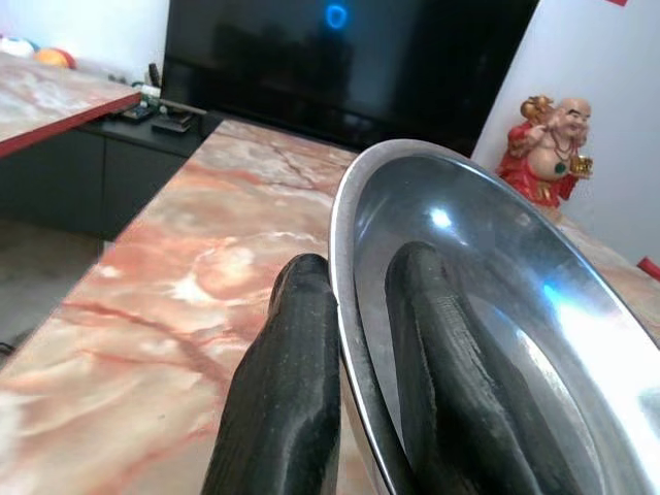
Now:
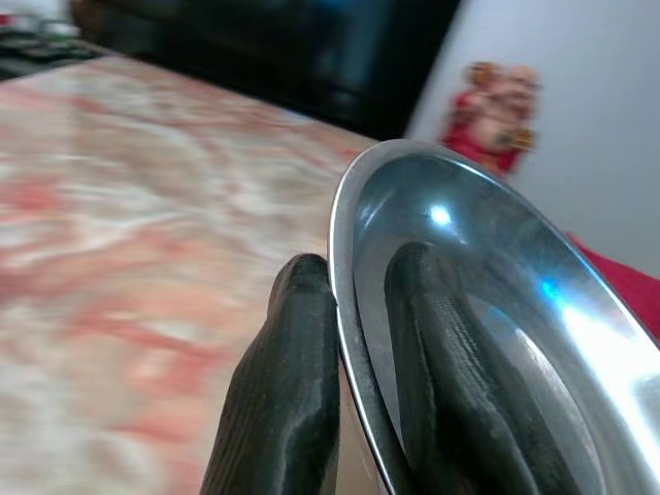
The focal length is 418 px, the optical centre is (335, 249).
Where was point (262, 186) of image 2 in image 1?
hidden
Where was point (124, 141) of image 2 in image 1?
[300, 212]
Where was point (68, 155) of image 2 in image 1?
[277, 231]
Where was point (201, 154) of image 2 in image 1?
hidden
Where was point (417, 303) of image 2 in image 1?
on the gripper
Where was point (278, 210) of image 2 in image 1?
hidden
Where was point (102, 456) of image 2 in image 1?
out of view
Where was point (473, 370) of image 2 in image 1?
on the gripper
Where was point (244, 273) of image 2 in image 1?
hidden
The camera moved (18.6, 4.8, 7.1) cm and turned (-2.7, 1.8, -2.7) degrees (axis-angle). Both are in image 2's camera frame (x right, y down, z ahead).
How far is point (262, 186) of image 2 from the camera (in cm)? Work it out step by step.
Same point in image 1: hidden, so can't triangulate
Estimated depth ≈ 51.5 cm
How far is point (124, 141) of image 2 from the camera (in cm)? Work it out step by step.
Same point in image 1: (300, 212)
Lens distortion: small
With the camera's turn undone = (300, 212) rotated by (2.7, -1.8, 2.7) degrees = (289, 190)
Shift in x = 289 − 124 = 165 px
Pixels from centre = 289 − 335 = -46 px
Depth = (focal length × move right − pixels from centre × move ahead) ÷ shift = (418 × 18.6 − (-46) × 7.1) ÷ 165 = (7774.8 − (-326.6)) ÷ 165 = 8101.4 ÷ 165 = 49.1 cm
